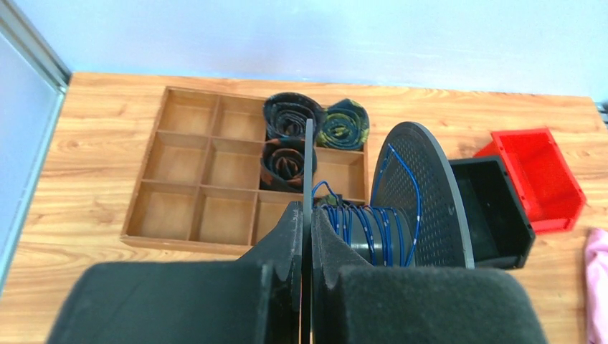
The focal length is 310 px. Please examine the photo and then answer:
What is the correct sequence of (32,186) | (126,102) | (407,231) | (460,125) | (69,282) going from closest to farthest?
1. (407,231)
2. (69,282)
3. (32,186)
4. (126,102)
5. (460,125)

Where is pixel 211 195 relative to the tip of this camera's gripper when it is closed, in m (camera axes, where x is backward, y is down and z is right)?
(-0.339, 0.013, -0.153)

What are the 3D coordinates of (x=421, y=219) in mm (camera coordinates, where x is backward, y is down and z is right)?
(-162, 23, 59)

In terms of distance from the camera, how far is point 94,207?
46.7cm

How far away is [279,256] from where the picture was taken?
86 mm

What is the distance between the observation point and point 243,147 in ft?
1.69

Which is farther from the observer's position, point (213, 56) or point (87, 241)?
point (213, 56)

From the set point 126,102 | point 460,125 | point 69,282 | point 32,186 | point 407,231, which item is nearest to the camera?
point 407,231

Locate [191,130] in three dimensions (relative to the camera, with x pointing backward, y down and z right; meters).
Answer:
(-0.537, -0.077, -0.206)

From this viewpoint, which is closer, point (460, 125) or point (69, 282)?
point (69, 282)

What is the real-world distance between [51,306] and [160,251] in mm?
147

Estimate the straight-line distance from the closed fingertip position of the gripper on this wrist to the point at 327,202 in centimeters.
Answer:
29.9

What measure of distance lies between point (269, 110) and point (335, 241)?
439 mm

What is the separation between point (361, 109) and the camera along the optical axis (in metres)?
0.53

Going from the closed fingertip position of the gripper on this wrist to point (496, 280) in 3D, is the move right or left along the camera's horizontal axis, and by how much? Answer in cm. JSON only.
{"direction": "right", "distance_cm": 2.1}

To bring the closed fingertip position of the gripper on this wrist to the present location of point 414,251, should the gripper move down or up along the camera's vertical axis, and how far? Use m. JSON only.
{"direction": "down", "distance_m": 0.022}

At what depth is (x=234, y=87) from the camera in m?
0.59

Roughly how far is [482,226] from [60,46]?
2.591ft

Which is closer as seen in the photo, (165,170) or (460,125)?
(165,170)

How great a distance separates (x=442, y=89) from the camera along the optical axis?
666mm

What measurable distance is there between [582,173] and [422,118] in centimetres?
34.7

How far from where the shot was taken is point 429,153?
0.523 ft

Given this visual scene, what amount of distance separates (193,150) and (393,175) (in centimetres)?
40.7

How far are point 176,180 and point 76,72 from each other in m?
0.29

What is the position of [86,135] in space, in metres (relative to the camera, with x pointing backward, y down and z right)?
(-0.512, -0.067, -0.374)

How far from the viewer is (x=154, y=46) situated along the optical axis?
1.731 feet

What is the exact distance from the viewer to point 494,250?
1.716 feet
